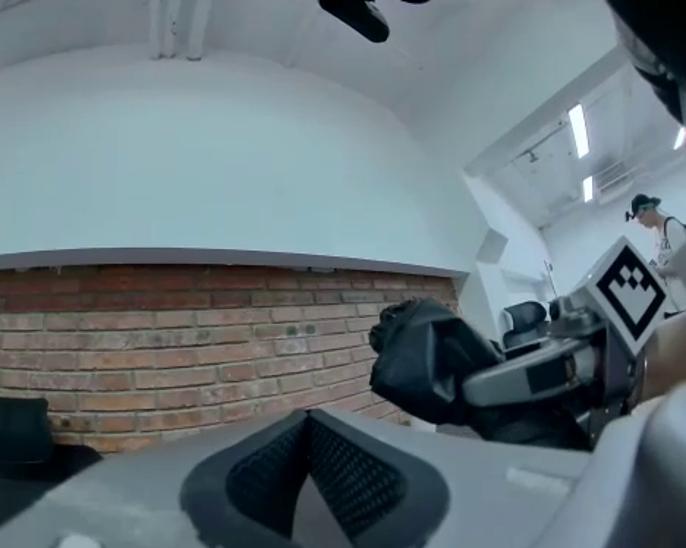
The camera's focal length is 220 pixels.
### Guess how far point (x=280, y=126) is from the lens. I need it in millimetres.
Close to 876 mm.

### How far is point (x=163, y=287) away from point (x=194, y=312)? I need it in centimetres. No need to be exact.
Straight line: 12 cm.

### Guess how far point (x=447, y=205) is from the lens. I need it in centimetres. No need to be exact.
I'd estimate 144 cm.

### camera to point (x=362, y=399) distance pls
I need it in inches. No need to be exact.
I'd estimate 30 in.

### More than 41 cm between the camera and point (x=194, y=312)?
Yes.

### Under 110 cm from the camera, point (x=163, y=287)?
Yes.

